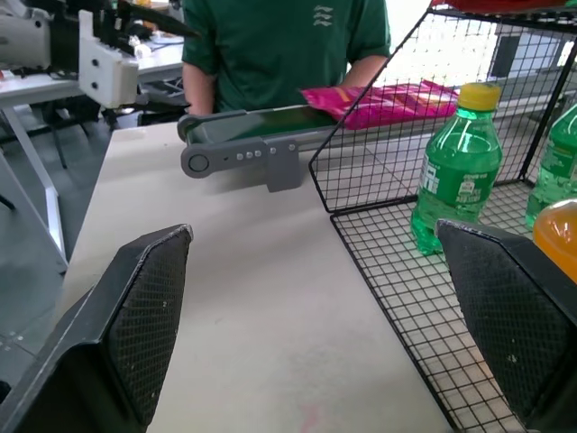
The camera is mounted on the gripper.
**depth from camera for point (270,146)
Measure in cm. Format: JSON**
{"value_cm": 41.0}

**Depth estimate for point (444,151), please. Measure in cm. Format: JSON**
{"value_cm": 28.8}

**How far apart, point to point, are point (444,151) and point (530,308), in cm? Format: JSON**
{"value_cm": 24.9}

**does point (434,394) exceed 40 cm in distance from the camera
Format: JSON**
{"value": false}

